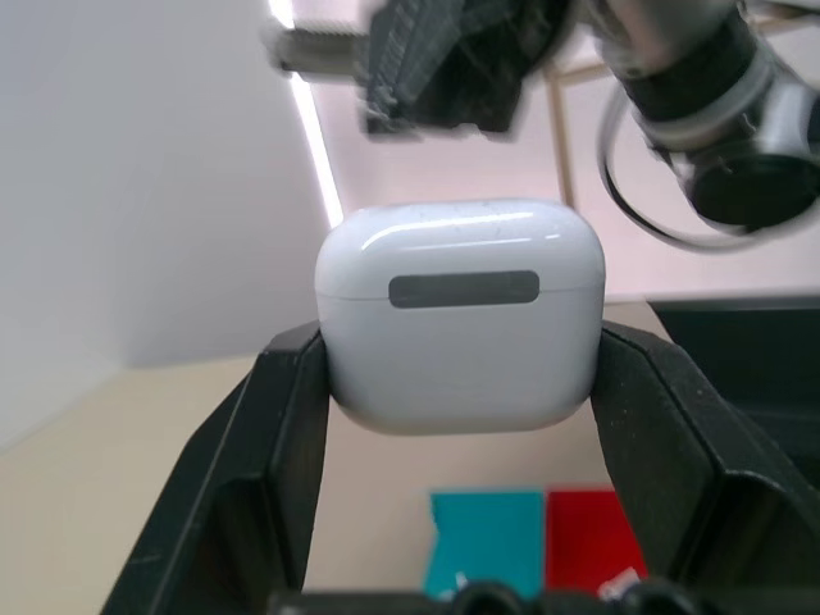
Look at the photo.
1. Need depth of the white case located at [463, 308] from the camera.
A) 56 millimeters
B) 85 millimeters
B
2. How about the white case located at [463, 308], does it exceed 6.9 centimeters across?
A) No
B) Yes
A
